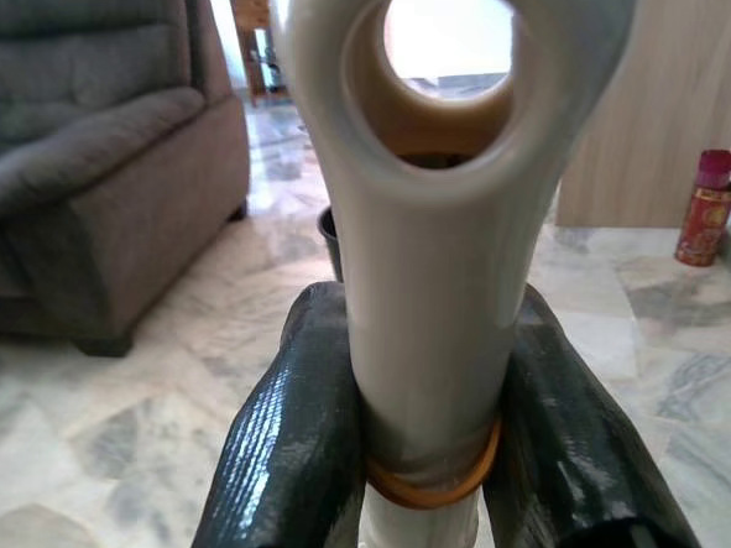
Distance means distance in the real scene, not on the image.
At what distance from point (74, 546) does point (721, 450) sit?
1177mm

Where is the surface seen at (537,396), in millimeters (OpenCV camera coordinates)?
(21, 15, 61)

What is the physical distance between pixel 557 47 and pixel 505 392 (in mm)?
41

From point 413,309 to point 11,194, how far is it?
1143mm

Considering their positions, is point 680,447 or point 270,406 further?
point 680,447

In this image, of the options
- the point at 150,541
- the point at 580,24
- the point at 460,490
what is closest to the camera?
the point at 580,24

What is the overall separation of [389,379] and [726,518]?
1.045 meters

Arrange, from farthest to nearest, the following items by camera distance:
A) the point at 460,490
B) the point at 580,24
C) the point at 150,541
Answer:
the point at 150,541 → the point at 460,490 → the point at 580,24

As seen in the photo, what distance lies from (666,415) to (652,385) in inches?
2.97

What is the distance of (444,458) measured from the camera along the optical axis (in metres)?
0.067

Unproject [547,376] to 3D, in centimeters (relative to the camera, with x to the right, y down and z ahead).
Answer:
(2.3, 1.3, 6.3)

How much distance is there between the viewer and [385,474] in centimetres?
7.0

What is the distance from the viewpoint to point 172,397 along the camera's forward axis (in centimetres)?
116.3

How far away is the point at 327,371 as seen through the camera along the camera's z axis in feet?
0.209

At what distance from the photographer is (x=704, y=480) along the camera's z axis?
87.0cm

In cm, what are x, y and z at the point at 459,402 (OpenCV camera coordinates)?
(1.1, 1.6, 6.1)

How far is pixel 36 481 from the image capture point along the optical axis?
101.6cm

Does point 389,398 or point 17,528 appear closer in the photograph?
point 389,398

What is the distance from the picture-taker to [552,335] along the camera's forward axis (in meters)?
0.070

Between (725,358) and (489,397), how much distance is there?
1277 millimetres

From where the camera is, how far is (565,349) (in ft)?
0.225

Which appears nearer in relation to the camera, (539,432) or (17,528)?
(539,432)

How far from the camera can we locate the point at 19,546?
3.011 ft
